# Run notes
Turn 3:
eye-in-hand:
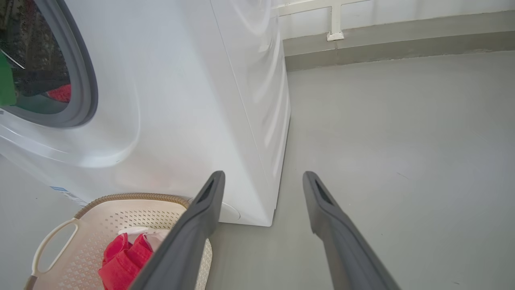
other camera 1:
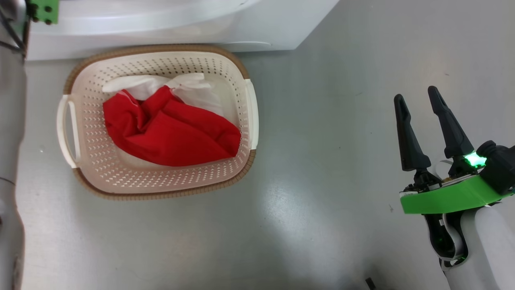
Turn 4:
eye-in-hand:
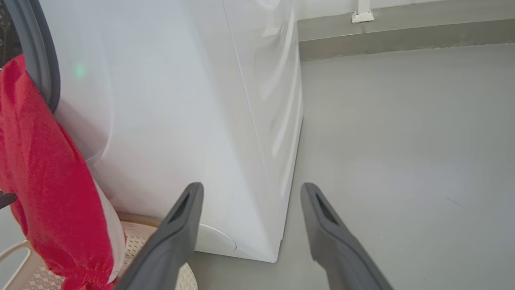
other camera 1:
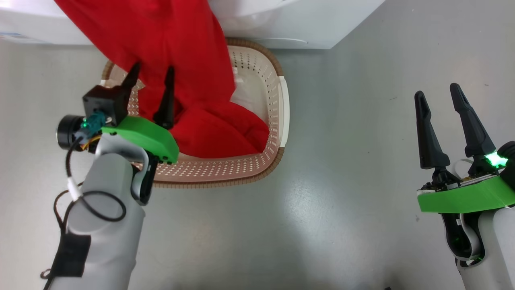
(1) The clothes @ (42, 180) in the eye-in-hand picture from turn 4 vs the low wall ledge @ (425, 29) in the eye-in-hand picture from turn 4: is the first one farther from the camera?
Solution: No.
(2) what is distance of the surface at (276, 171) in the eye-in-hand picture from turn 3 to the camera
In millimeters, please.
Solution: 427
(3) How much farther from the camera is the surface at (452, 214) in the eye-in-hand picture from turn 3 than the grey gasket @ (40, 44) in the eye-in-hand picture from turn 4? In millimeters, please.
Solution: 150
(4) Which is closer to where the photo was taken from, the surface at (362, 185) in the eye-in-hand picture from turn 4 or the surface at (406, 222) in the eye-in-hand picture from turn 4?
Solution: surface at (406, 222) in the eye-in-hand picture from turn 4
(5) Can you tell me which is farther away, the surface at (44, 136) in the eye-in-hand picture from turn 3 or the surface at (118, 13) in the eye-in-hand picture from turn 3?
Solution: surface at (44, 136) in the eye-in-hand picture from turn 3
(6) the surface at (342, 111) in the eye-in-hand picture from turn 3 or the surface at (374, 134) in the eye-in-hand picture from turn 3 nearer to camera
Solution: surface at (374, 134) in the eye-in-hand picture from turn 3
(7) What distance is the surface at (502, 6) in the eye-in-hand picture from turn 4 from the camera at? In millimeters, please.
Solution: 742
